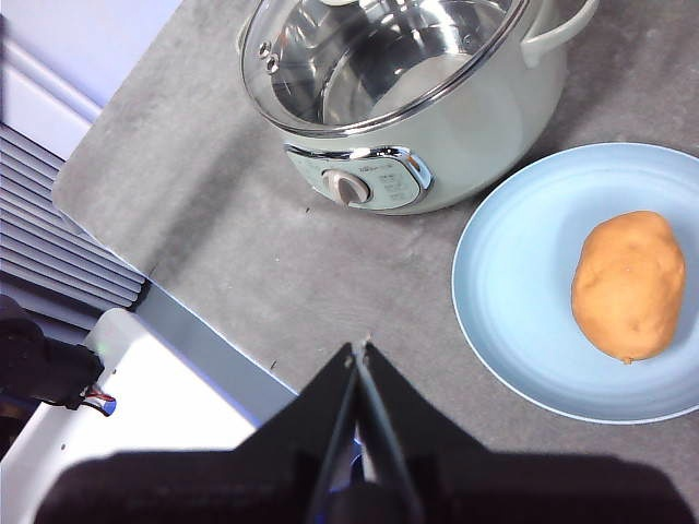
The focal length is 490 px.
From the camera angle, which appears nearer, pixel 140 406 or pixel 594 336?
pixel 594 336

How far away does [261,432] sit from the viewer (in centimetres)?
8.5

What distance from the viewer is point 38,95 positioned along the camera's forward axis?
1.30 meters

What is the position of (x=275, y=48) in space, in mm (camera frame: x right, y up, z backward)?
(-73, 189, -439)

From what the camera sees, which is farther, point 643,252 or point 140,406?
point 140,406

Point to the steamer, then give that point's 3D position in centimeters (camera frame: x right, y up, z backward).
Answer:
[481,119], at (8.5, 9.8, -34.2)

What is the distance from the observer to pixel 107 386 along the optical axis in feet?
1.83

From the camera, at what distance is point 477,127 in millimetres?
346

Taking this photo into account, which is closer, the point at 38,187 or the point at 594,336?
the point at 594,336

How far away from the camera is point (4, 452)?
0.58m

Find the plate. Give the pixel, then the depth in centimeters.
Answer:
(513, 295), 37.6 centimeters

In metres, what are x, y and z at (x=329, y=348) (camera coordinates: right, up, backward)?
(-0.026, -0.078, -0.435)

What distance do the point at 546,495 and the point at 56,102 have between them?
1598 millimetres

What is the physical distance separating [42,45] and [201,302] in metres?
1.12

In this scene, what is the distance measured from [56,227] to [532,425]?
1.54 m

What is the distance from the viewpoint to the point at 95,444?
0.53 m

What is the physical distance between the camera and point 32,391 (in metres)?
0.49

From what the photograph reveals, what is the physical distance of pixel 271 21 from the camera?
0.44 metres

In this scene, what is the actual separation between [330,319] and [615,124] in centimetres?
28.9
